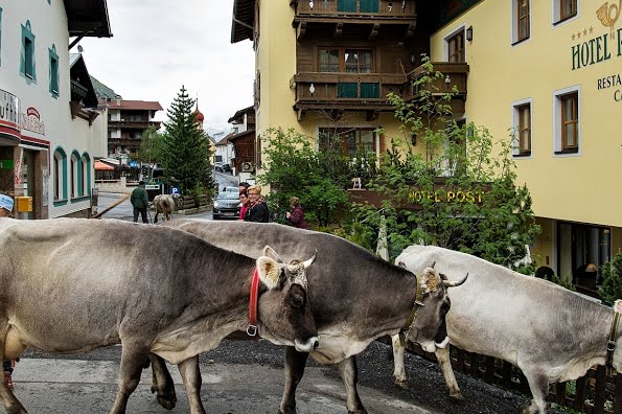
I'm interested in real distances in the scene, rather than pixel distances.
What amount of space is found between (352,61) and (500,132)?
849cm

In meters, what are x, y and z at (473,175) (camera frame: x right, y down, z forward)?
(2.38, -0.47, 9.53)

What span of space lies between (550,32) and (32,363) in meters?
12.5

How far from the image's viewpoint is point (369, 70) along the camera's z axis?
24065mm

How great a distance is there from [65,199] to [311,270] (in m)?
19.8

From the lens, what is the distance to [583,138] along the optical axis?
44.0ft

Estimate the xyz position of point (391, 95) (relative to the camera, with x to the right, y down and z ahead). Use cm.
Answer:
(126, -175, 1013)

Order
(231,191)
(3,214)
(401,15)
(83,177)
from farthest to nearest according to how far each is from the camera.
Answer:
(231,191) > (83,177) > (401,15) > (3,214)

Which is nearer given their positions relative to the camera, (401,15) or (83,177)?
(401,15)

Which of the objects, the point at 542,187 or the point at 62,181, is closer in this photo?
the point at 542,187

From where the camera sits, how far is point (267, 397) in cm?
636

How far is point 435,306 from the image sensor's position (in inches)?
227

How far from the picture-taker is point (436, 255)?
22.0 feet

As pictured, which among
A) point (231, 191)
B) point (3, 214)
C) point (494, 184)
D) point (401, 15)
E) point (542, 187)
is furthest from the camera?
point (231, 191)

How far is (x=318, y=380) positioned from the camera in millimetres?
7039

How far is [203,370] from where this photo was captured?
716 centimetres

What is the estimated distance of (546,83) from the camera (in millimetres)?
14859

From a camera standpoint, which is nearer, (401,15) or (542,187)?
(542,187)

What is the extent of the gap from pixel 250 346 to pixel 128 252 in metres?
3.69

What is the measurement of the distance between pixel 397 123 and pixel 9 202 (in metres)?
19.2

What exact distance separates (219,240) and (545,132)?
1115 centimetres

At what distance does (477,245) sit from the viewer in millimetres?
8898

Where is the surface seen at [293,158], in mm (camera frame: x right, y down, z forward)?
(-499, -1404, 18652)
